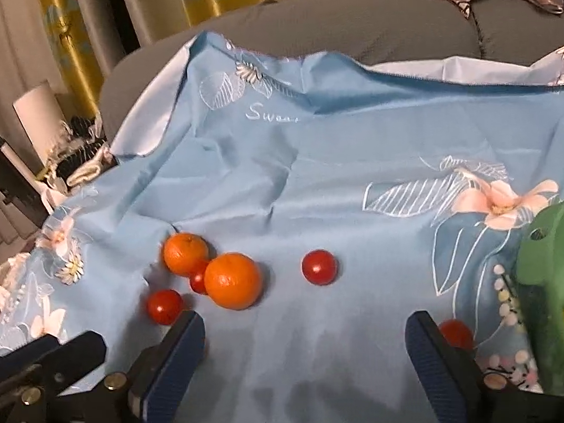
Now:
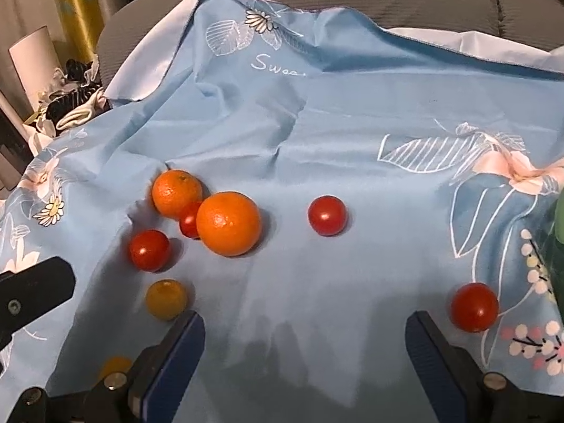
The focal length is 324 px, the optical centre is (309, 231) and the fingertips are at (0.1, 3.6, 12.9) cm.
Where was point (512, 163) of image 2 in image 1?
[491, 196]
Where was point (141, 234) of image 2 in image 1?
[157, 293]
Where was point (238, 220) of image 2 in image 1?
[240, 279]
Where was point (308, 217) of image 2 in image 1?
[302, 270]
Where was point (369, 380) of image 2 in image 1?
[366, 408]
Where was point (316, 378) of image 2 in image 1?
[319, 410]
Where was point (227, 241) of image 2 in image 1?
[233, 297]
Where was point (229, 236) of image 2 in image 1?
[233, 293]
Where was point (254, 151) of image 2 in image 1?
[251, 210]
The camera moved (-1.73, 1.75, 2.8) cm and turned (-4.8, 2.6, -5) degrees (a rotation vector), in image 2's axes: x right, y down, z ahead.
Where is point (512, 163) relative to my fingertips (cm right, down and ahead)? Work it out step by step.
Same point in image 1: (491, 196)
Lens distortion: too large to triangulate
Depth: about 22.3 cm
Right of the camera: about 16.6 cm
Down from the camera: about -5.5 cm
Offset = (right, down, depth) - fingertips = (16.6, -5.5, 22.3) - (0.1, 3.6, 12.9) = (16.5, -9.1, 9.4) cm
If I closed now, would that point be between the fingertips? no
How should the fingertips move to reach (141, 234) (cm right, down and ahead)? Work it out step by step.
Same point in image 1: (157, 293)
Lens distortion: too large to triangulate
Depth: about 21.3 cm
Right of the camera: about -12.2 cm
Down from the camera: about 0.2 cm
Offset = (right, down, depth) - fingertips = (-12.2, 0.2, 21.3) - (0.1, 3.6, 12.9) = (-12.3, -3.4, 8.4) cm
If I closed now, would that point be between the fingertips? no
